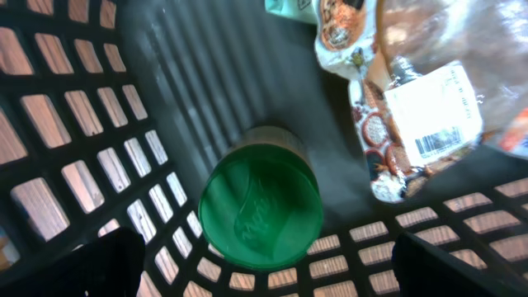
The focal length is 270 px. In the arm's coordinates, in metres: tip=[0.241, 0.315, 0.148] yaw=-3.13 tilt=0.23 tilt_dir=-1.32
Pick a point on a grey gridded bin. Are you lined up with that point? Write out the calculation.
Grey gridded bin: pixel (226, 75)
Spot straight below the gripper: (268, 194)
Gap right in the image ≈ -0.037 m
Gap up in the image ≈ 0.062 m
Image right, in the arm's axes = (cos(yaw), sin(yaw)) = (cos(-3.13), sin(-3.13)) = (-1.000, -0.012)
Image up, in the arm's axes = (-sin(yaw), cos(yaw)) = (0.012, -1.000)
Move = gap right × image right + gap up × image up = -0.037 × (-1.000, -0.012) + 0.062 × (0.012, -1.000) = (0.038, -0.062) m
Goal = tip + move = (0.241, 0.315) + (0.038, -0.062) = (0.279, 0.253) m
Length of the move = √(0.038² + (-0.062)²) = 0.073 m
Lined up (within 0.02 m)? 0.073 ≥ 0.02, so no
